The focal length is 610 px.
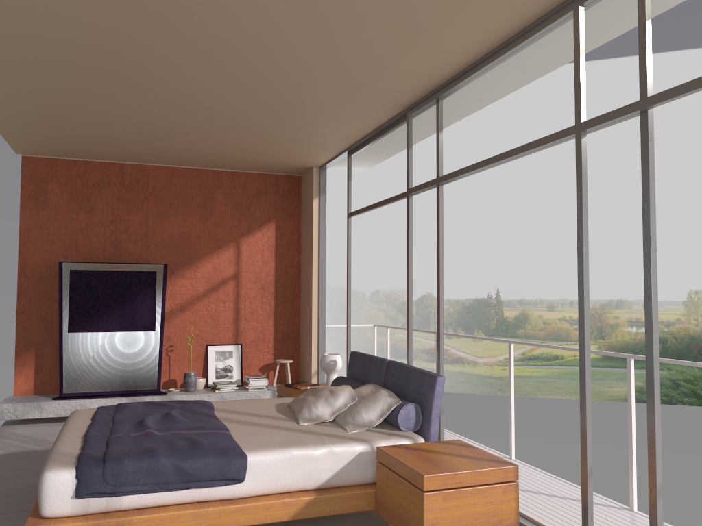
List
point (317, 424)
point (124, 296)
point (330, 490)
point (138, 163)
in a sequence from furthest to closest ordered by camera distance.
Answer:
point (138, 163) → point (124, 296) → point (317, 424) → point (330, 490)

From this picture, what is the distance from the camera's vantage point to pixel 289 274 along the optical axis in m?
8.39

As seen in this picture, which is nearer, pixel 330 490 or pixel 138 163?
pixel 330 490

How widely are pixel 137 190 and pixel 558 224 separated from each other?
60.9 ft

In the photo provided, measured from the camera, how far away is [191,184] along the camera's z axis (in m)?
8.00

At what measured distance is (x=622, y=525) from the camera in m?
3.69

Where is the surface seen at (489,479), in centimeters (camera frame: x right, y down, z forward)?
(72, 113, 317)

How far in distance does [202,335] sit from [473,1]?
226 inches

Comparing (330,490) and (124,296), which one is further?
(124,296)

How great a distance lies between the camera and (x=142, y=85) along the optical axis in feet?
16.2

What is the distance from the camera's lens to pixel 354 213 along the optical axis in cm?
687

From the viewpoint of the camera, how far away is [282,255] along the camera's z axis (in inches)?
330

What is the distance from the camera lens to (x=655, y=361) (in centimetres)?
290

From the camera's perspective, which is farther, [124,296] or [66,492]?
[124,296]

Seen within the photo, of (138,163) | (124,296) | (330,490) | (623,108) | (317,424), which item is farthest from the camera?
(138,163)

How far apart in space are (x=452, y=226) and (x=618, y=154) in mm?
6644

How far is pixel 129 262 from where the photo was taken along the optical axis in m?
7.69

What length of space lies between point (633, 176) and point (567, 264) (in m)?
3.95

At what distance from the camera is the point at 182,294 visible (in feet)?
25.9

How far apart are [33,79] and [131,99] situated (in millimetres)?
771

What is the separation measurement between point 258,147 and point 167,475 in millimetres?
4434

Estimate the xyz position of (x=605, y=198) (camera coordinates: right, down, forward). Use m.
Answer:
(9.43, -2.40, 22.50)

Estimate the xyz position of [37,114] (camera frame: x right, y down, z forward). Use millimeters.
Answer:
(-2940, -1397, 5698)
